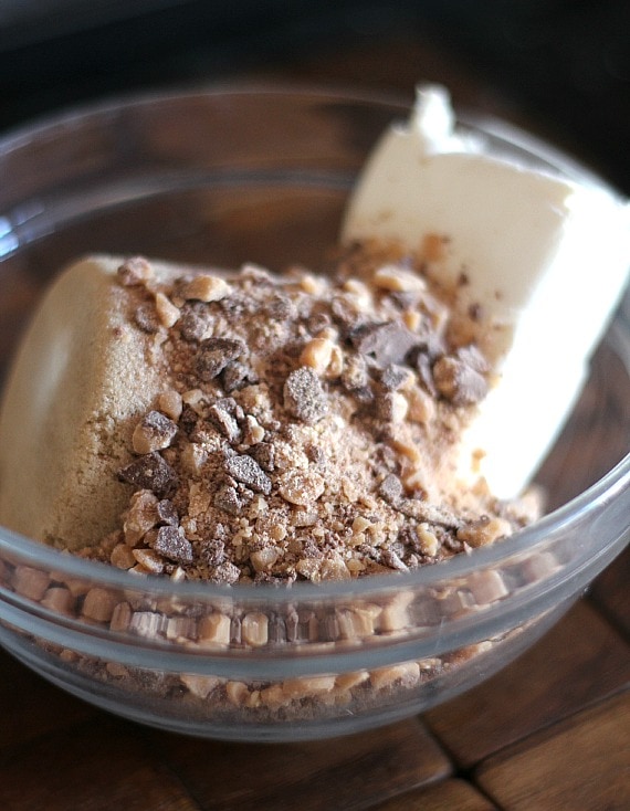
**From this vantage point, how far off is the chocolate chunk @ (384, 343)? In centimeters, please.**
33.6

